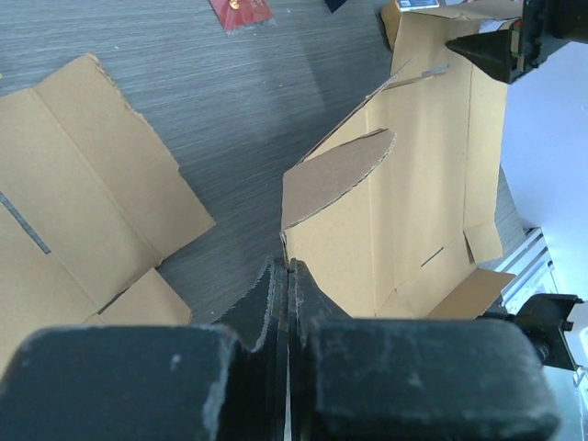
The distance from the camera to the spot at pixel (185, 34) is 367mm.
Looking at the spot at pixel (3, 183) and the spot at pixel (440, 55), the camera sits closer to the spot at pixel (3, 183).
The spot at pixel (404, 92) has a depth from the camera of 397mm.
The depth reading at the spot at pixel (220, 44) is 388mm.
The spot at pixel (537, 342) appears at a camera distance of 423mm.
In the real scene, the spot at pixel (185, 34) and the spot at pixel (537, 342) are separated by 526mm, point to point.
